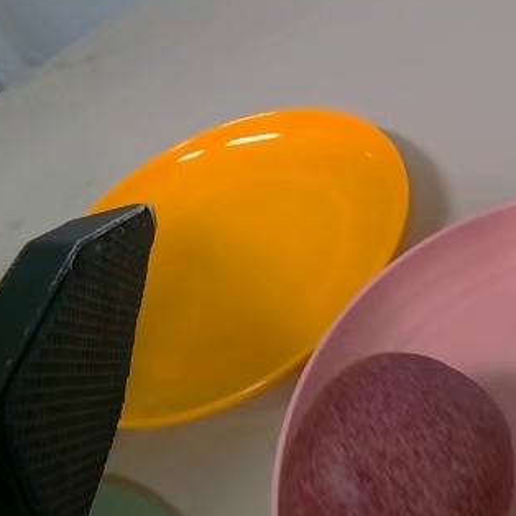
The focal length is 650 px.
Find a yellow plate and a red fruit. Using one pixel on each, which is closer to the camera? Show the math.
Yellow plate: at (280, 207), depth: about 33.8 cm
Red fruit: at (396, 495), depth: about 16.0 cm
Compare the depths: 16.0 < 33.8
Closer: red fruit
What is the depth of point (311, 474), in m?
0.171
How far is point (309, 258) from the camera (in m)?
0.298
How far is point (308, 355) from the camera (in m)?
0.241
